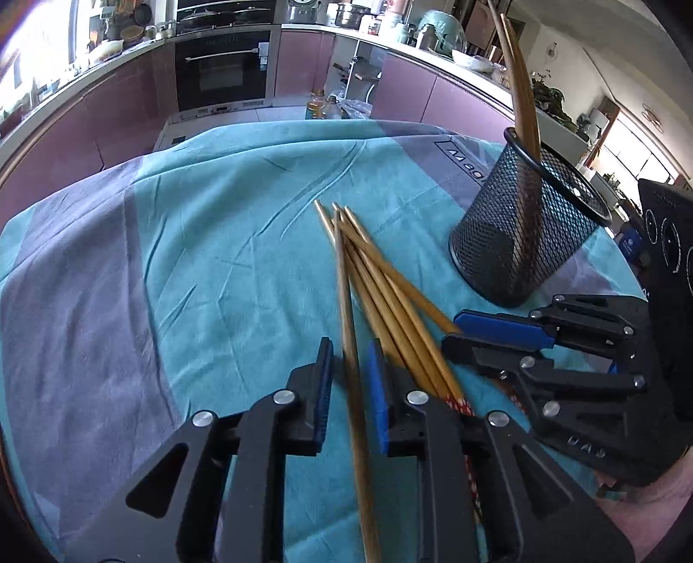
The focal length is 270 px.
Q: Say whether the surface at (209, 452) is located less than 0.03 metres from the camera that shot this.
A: no
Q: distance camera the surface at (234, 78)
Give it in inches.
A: 60.7 inches from the camera.
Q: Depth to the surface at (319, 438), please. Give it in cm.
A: The camera is 6.8 centimetres from the surface at (319, 438).
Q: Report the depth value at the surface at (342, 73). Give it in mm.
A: Its depth is about 1464 millimetres.
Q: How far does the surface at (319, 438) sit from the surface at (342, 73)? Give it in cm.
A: Looks like 204.4 centimetres.
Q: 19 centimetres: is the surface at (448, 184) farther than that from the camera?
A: yes
